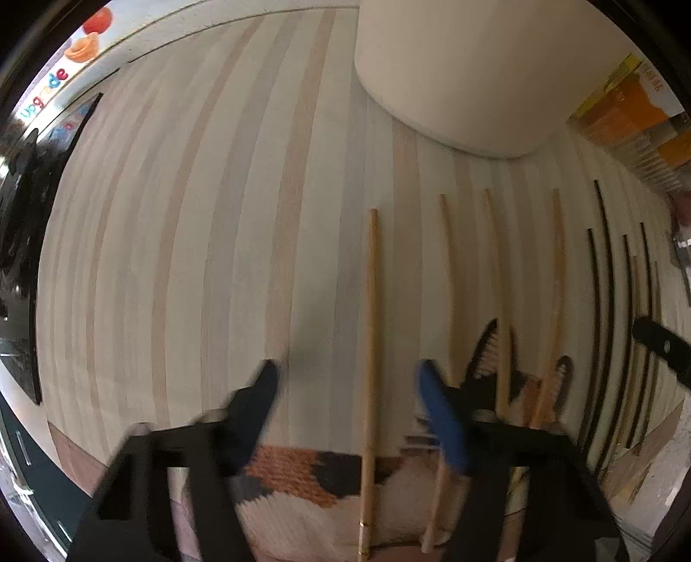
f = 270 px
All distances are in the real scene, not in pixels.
distance from point (208,88) to point (244,153) is roughly 9 centimeters
Along the camera's viewing axis, point (390,167) is 13 centimeters out.
Measured from the camera, point (208,88) is 14 centimeters away.
